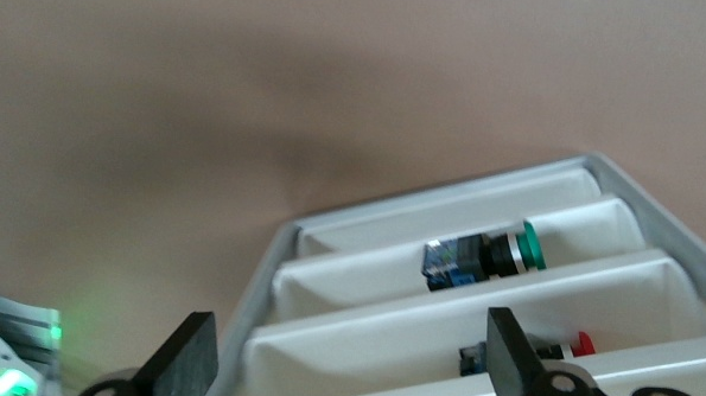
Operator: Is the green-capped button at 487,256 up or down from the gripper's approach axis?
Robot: Down.
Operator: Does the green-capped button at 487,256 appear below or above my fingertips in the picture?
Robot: Above.
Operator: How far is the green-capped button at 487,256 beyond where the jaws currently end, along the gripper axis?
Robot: 139 mm.
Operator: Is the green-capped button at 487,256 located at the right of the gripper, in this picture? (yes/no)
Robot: Yes.
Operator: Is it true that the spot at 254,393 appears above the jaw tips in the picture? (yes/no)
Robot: No.
